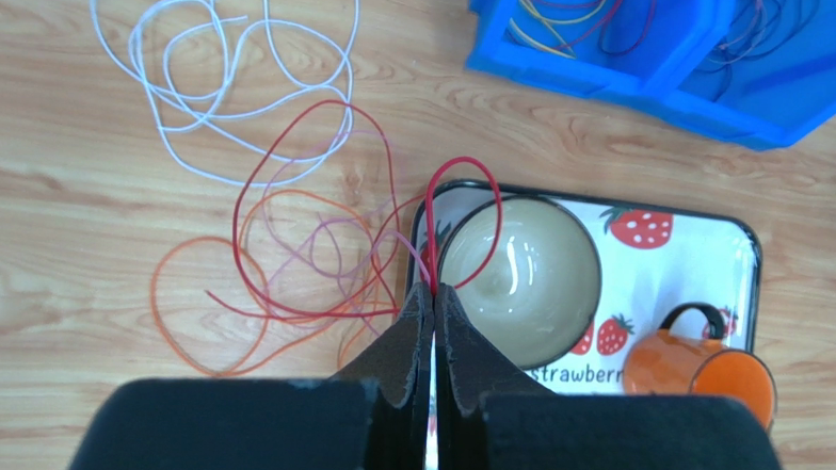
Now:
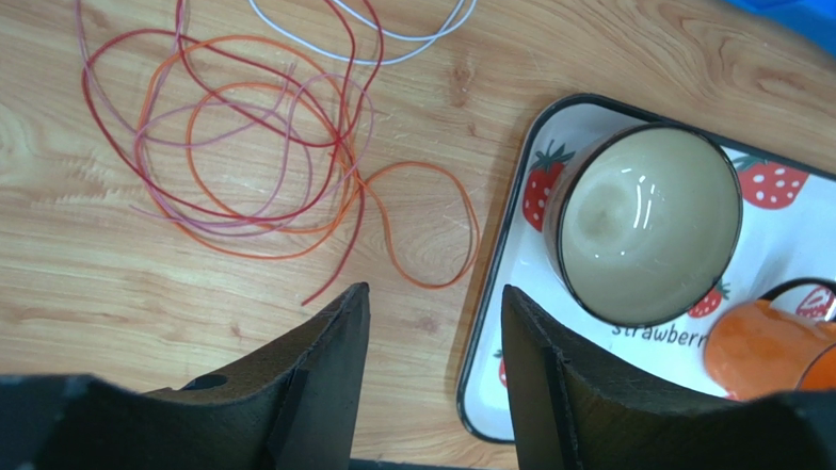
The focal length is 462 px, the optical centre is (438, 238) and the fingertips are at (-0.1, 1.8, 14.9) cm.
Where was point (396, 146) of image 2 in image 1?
[305, 246]
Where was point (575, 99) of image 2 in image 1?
[447, 186]
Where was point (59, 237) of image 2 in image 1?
[21, 362]
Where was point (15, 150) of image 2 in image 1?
out of view
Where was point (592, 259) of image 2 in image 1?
[492, 315]
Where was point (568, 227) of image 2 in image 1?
[466, 291]
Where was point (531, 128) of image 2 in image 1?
[415, 214]
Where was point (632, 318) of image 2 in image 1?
[531, 361]
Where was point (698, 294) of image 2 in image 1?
[579, 332]
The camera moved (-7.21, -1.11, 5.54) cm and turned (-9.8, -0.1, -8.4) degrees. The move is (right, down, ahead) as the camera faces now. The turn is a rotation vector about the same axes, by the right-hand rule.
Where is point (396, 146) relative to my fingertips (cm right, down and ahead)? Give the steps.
Same point in image 1: (305, 246)
Lens distortion: small
Corrected for the turn = (305, 246) rotated by (9.8, 0.1, 8.4) degrees = (310, 147)
Parallax in x = 310 - 396 = -86 px
Pixels from centre = 310 - 438 = -128 px
Depth = (focal length × move right - pixels from centre × move ahead) / parallax = (462 × (-7.21) - (-128) × 5.54) / (-86) = (-3331.02 - (-709.12)) / (-86) = -2621.9 / (-86) = 30.5 cm
Right of the camera = (x - centre x) × depth / focal length = (396 - 438) × 30.5 / 462 = -2.8 cm
Down from the camera = (y - centre y) × depth / focal length = (146 - 238) × 30.5 / 462 = -6.1 cm
From the fingertips = (right, down, depth) - fingertips = (-2.8, -6.1, 30.5) - (-0.1, 1.8, 14.9) = (-2.7, -7.9, 15.6) cm
Between the fingers? no
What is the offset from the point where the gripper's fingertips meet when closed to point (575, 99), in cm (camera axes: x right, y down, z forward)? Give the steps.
Same point in image 1: (447, 186)
Lens distortion: small
Corrected for the turn = (447, 186) rotated by (9.8, 0.1, 8.4) degrees = (462, 106)
Parallax in x = 462 - 575 = -113 px
Pixels from centre = 462 - 438 = 24 px
Depth = (focal length × move right - pixels from centre × move ahead) / parallax = (462 × (-7.21) - 24 × 5.54) / (-113) = (-3331.02 - 132.96) / (-113) = -3463.98 / (-113) = 30.7 cm
Right of the camera = (x - centre x) × depth / focal length = (575 - 438) × 30.7 / 462 = 9.1 cm
Down from the camera = (y - centre y) × depth / focal length = (99 - 238) × 30.7 / 462 = -9.2 cm
From the fingertips = (right, down, depth) - fingertips = (9.1, -9.2, 30.7) - (-0.1, 1.8, 14.9) = (9.2, -11.0, 15.8) cm
Between the fingers? no
